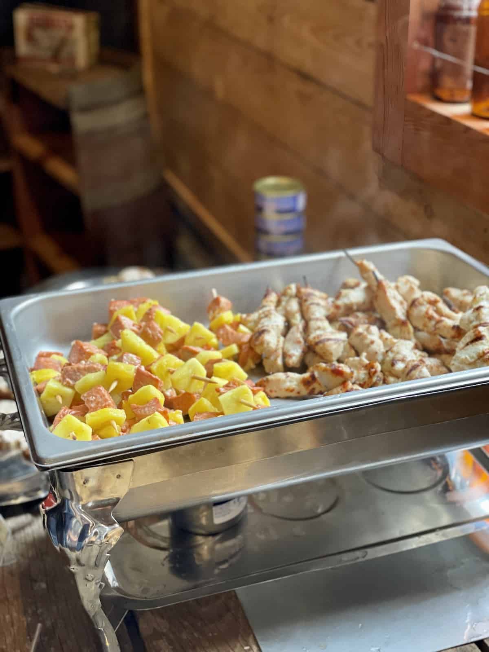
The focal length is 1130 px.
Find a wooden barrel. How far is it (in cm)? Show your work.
Position in the image: (121, 172)
Opposite edges: (102, 80), (139, 264)
Size in the image = sqrt((139 - 102)^2 + (264 - 80)^2) = 188 px
Real size: about 51.9 cm
Depth = focal length * real size / size in the image = 1130 * 51.9 / 188 = 312.0 cm
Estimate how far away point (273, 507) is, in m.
1.765
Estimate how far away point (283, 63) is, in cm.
248.8
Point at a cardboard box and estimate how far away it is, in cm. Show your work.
Position in the image: (56, 36)
Opposite edges: (14, 29), (99, 45)
Size in the image = sqrt((99 - 14)^2 + (45 - 29)^2) = 86 px
Real size: about 24.1 cm
Depth = focal length * real size / size in the image = 1130 * 24.1 / 86 = 316.7 cm
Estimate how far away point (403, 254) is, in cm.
188.3
